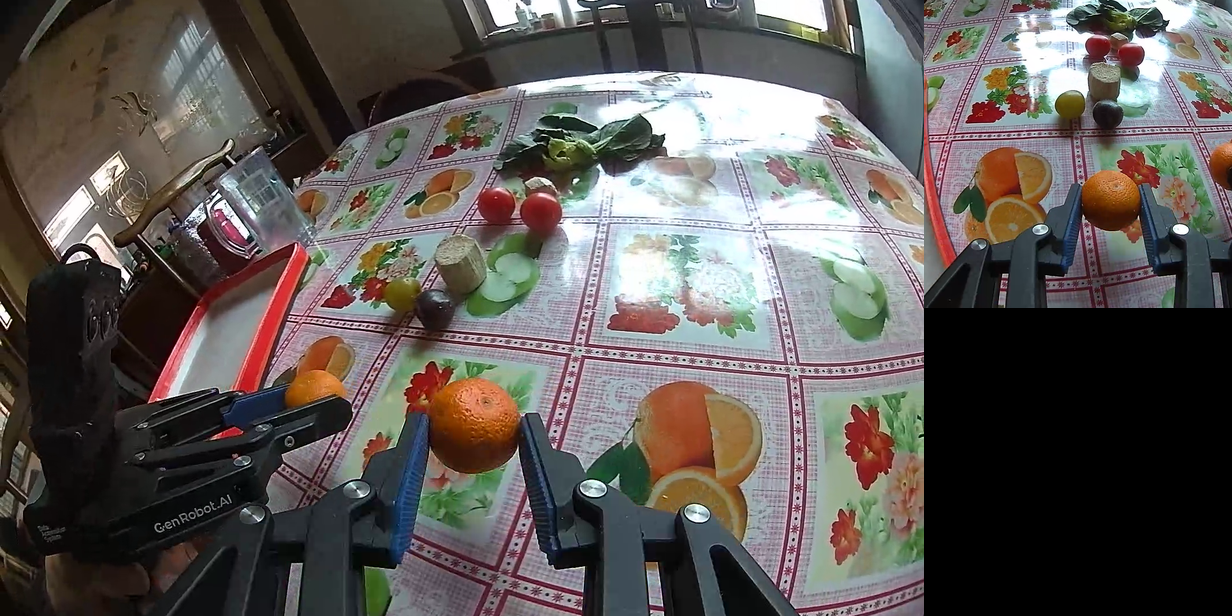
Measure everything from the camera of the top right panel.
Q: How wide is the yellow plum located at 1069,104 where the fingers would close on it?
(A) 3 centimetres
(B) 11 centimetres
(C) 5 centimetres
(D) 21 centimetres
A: (A) 3 centimetres
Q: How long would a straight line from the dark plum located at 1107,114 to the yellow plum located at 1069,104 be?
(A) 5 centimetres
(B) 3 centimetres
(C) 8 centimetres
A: (B) 3 centimetres
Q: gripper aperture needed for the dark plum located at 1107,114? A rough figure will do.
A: 3 centimetres
